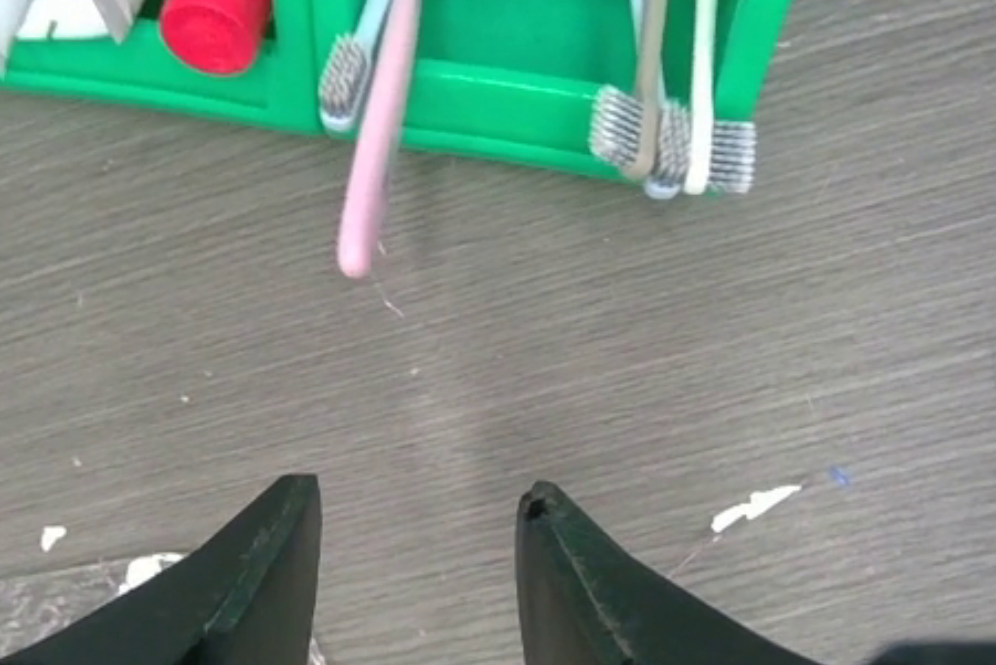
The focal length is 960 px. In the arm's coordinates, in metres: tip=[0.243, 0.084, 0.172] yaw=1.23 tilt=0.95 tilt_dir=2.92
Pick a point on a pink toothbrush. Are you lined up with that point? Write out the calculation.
Pink toothbrush: at (383, 109)
Where the gripper would land, going straight down: (501, 474)
Offset right in the picture ≈ -0.025 m
Offset up in the picture ≈ 0.099 m
Picture right, in the arm's axes = (cos(yaw), sin(yaw)) = (cos(1.23), sin(1.23)) = (0.334, 0.942)
Picture up, in the arm's axes = (-sin(yaw), cos(yaw)) = (-0.942, 0.334)
Move = offset right * picture right + offset up * picture up = -0.025 * (0.334, 0.942) + 0.099 * (-0.942, 0.334) = (-0.102, 0.010) m
Goal = tip + move = (0.243, 0.084) + (-0.102, 0.010) = (0.141, 0.094) m
Length of the move = sqrt((-0.102)^2 + 0.010^2) = 0.102 m
Lined up (within 0.02 m)? 0.102 >= 0.02, so no
